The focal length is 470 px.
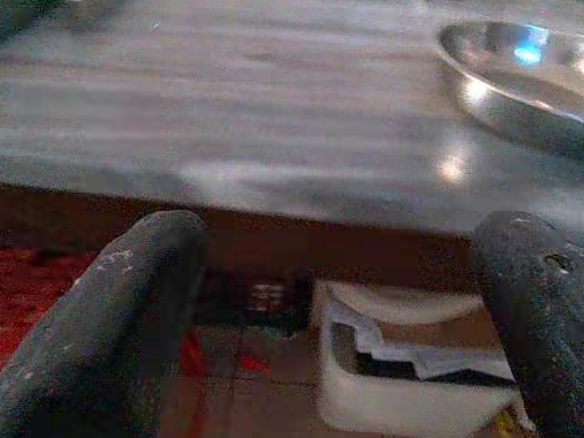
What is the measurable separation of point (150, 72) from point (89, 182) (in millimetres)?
77

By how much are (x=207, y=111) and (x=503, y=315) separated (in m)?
0.167

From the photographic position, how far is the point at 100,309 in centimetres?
6.6

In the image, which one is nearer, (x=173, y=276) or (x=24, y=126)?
(x=173, y=276)

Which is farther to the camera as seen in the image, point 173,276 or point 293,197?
point 293,197

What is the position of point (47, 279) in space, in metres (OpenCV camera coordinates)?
(-0.212, 0.053, 0.416)

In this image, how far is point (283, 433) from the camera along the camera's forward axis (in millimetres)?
826

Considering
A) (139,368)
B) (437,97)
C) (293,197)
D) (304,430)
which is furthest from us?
(304,430)

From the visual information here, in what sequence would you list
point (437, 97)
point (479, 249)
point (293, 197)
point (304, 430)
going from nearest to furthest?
point (479, 249) < point (293, 197) < point (437, 97) < point (304, 430)

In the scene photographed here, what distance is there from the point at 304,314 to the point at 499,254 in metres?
0.865

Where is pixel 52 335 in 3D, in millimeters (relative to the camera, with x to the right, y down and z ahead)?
(-31, 15, 63)

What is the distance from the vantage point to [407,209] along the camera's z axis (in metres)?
0.191

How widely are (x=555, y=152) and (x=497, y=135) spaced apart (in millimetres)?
28

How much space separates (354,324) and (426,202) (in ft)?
1.719

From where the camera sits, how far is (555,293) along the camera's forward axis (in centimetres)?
7.1

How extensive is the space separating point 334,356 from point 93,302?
2.237 feet

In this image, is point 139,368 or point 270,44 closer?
point 139,368

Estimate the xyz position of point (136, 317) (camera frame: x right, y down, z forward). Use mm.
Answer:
(-22, 14, 68)

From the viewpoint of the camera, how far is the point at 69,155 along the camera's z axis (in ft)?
0.620

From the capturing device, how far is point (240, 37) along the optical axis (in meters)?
0.285

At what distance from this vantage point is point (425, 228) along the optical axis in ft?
0.643

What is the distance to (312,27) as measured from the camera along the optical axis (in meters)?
0.310

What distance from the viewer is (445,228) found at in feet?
0.640
